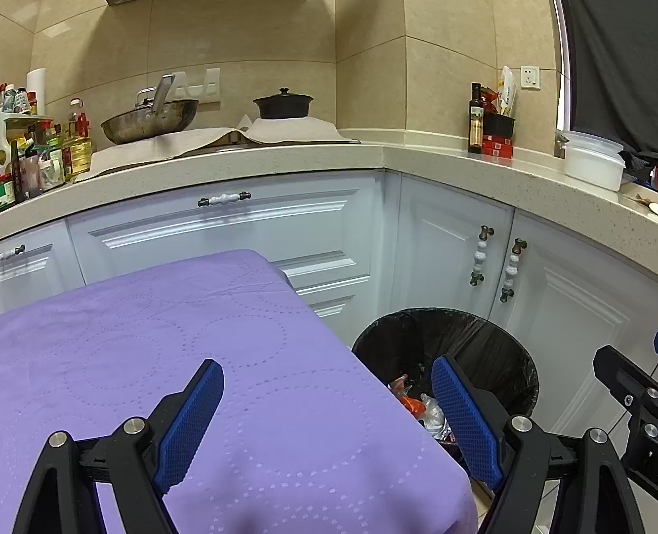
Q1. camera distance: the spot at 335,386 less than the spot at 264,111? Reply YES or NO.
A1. YES

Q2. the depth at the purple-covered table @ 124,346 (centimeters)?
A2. It's about 28.9 centimetres away.

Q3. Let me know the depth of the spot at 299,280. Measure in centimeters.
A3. 81.3 centimetres from the camera.

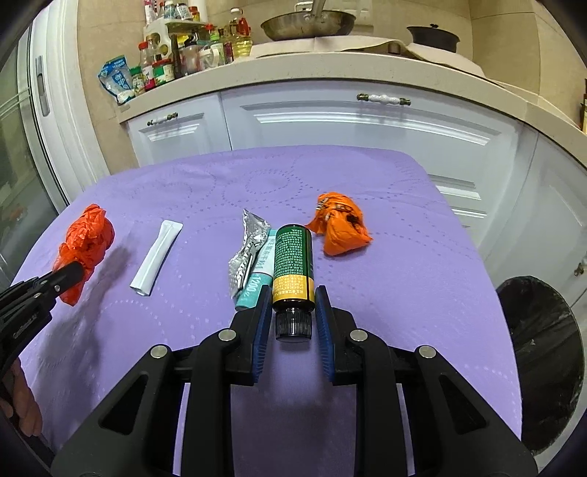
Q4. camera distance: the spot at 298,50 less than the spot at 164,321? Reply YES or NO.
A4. NO

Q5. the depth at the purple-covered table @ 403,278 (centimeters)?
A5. It's about 15.7 centimetres away.

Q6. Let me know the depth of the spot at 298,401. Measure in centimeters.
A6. 10.3 centimetres from the camera.

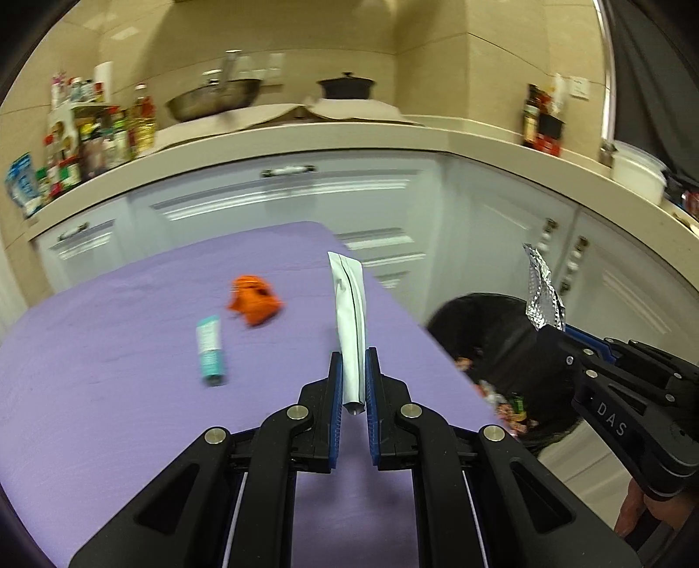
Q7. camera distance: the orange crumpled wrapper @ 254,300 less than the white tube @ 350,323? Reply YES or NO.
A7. NO

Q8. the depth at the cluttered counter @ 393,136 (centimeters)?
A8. It's about 54.4 centimetres away.

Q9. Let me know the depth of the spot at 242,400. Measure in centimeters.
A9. 18.4 centimetres from the camera.

